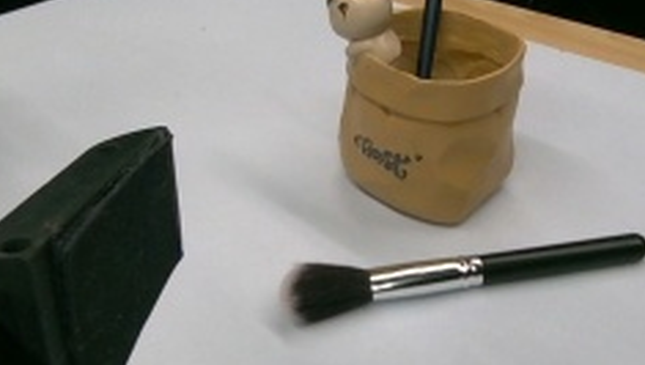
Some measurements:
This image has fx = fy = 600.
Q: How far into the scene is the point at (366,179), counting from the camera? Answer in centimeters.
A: 28.4 cm
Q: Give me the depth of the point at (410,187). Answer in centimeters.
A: 26.4 cm
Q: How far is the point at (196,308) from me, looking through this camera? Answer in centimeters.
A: 25.0 cm
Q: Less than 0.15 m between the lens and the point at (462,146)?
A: no
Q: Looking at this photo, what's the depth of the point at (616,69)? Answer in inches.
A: 14.9 in
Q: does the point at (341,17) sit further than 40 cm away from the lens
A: no
